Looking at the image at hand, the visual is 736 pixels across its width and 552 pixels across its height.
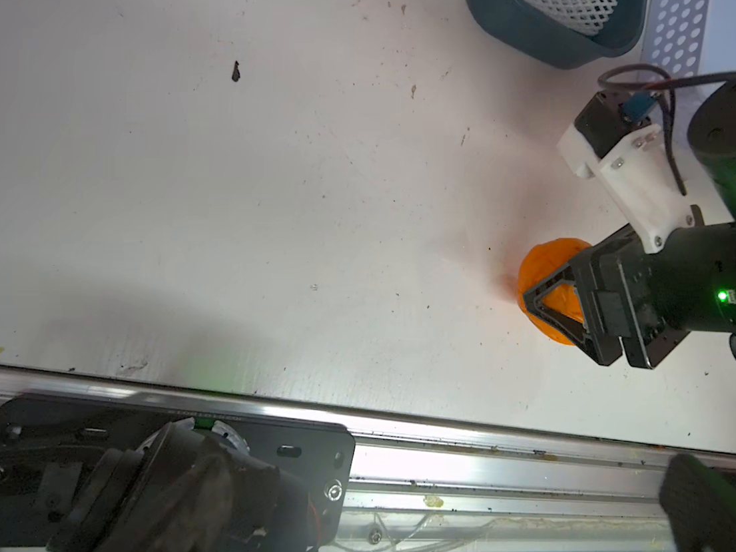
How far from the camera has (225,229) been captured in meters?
0.315

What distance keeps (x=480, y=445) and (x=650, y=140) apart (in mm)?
256

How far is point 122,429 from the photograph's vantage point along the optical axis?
11.60 inches

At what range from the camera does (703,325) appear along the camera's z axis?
0.219 m

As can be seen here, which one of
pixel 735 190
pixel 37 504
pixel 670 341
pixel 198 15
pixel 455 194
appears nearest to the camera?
pixel 735 190

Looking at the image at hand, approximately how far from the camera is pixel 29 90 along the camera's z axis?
0.285m

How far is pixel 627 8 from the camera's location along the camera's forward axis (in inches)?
13.82

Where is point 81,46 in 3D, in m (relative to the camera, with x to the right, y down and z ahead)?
(-0.168, -0.130, 0.291)

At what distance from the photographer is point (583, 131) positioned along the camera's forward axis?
25.3 centimetres

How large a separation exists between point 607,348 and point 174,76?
317mm

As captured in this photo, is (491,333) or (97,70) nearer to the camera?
(97,70)

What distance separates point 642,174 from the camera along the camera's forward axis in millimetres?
232

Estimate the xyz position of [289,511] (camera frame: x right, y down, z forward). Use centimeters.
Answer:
(-4.7, 14.1, 31.9)

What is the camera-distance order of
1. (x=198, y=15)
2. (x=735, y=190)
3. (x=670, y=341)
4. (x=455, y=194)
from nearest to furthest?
1. (x=735, y=190)
2. (x=670, y=341)
3. (x=198, y=15)
4. (x=455, y=194)

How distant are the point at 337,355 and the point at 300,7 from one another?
0.238 meters

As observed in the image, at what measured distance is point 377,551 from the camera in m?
0.345

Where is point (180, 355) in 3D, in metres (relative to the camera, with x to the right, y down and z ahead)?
(-0.113, 0.045, 0.310)

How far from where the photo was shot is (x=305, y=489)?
324mm

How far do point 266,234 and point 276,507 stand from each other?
164 millimetres

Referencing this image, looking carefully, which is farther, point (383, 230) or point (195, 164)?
point (383, 230)

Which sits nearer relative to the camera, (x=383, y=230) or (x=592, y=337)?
(x=592, y=337)

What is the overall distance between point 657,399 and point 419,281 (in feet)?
0.947

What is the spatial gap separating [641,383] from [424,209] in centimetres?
28.4
